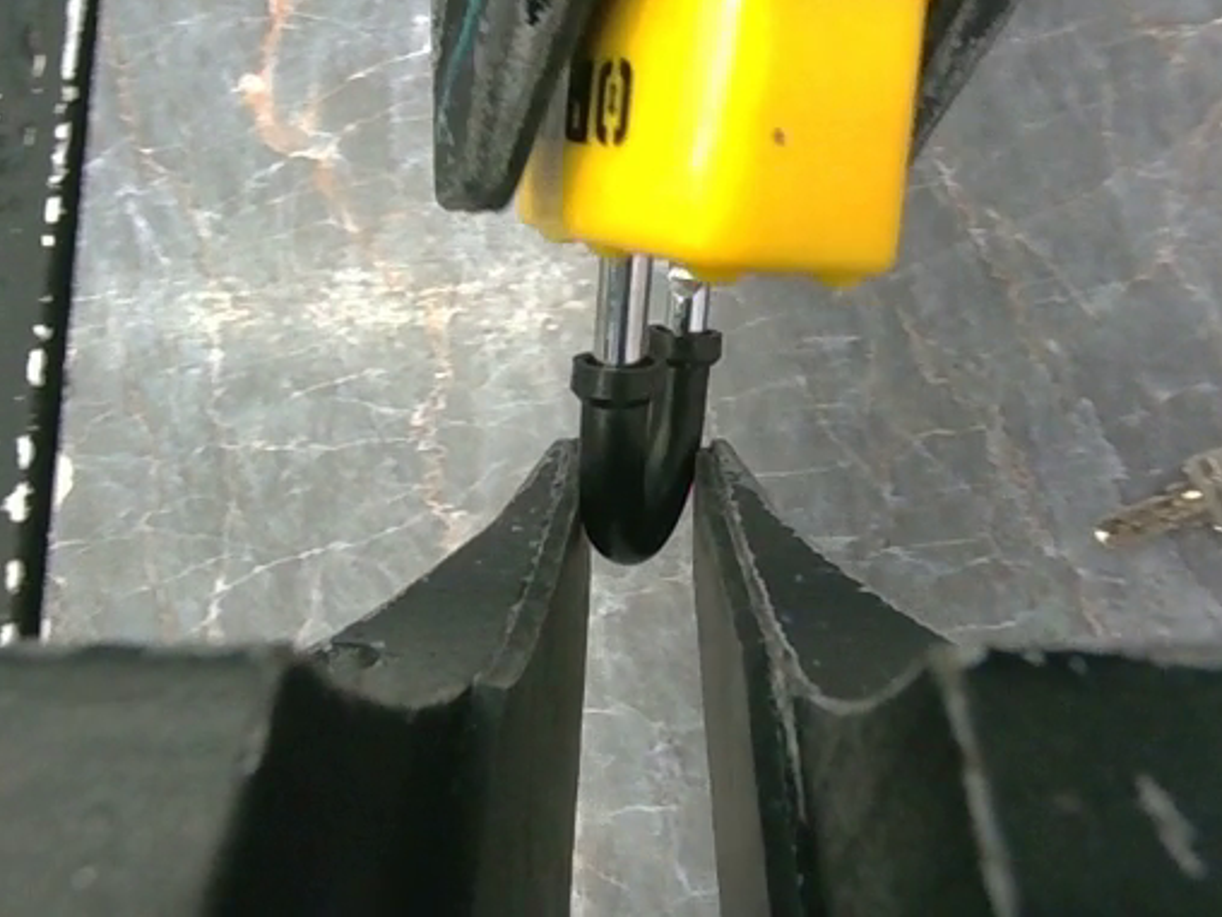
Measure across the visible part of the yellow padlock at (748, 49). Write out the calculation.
Actual size ≈ 2.7 cm
Endpoints: (600, 10), (916, 94)
Apparent size = √((916 - 600)² + (94 - 10)²) = 327 px
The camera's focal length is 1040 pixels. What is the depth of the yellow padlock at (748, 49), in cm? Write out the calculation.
Depth = focal length × actual size / apparent size = 1040 × 2.7 / 327 = 8.6 cm
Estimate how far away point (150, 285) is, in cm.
25.9
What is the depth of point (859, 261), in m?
0.088
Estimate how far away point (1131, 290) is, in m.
0.251
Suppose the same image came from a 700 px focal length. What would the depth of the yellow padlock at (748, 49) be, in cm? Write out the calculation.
Depth = focal length × actual size / apparent size = 700 × 2.7 / 327 = 5.8 cm
